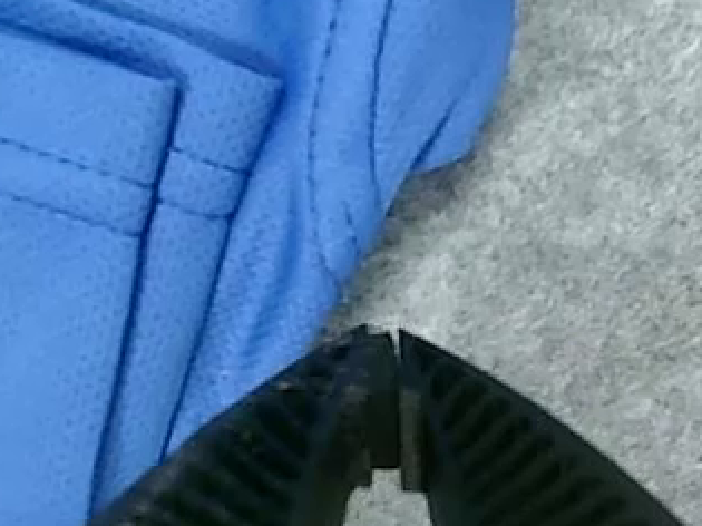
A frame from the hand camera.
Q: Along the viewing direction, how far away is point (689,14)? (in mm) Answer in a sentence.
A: In this image, the depth of point (689,14) is roughly 140 millimeters.
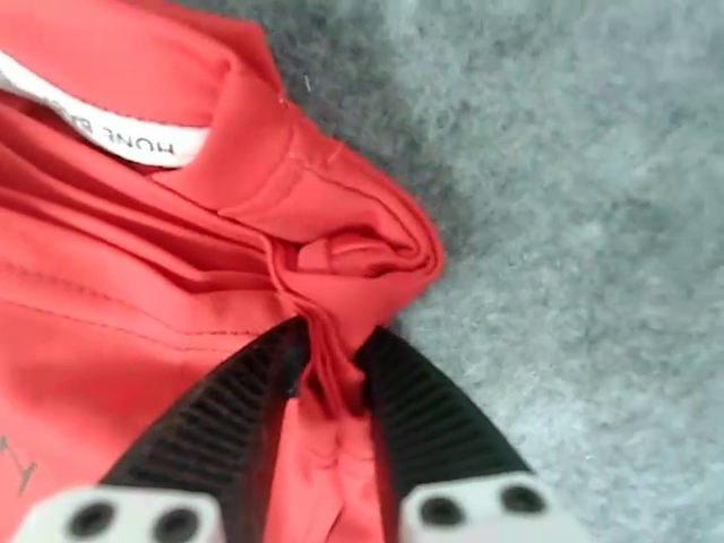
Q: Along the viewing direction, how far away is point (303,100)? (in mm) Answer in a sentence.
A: In this image, the depth of point (303,100) is roughly 113 millimeters.
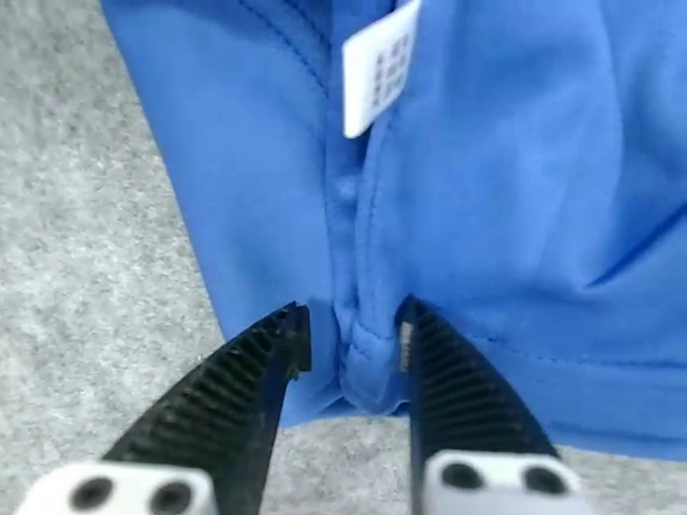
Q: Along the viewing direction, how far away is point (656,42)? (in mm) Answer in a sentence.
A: In this image, the depth of point (656,42) is roughly 95 millimeters.
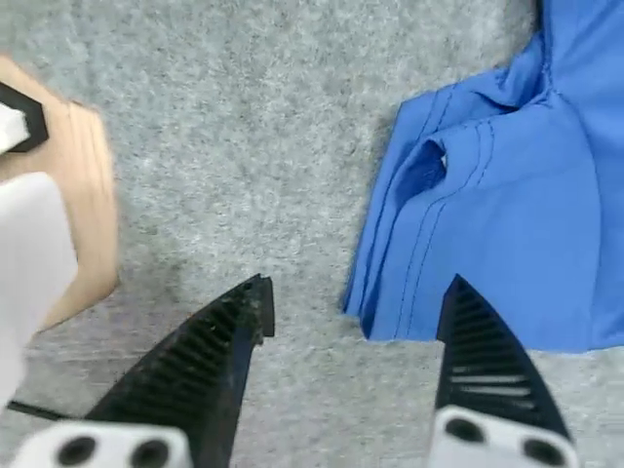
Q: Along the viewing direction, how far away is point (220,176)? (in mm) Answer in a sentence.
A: In this image, the depth of point (220,176) is roughly 176 millimeters.
